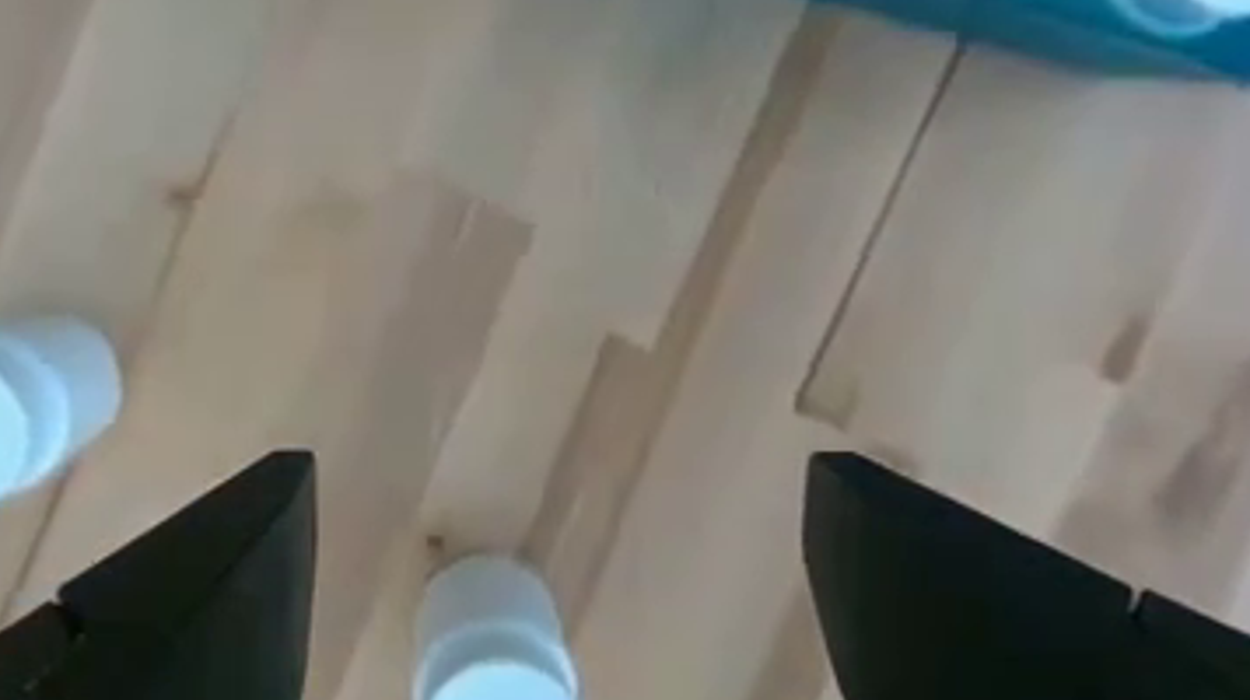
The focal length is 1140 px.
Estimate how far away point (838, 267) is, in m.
0.320
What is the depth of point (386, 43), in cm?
30.8
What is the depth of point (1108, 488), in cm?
33.0
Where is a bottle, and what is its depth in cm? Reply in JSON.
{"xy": [502, 687], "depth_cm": 25.6}
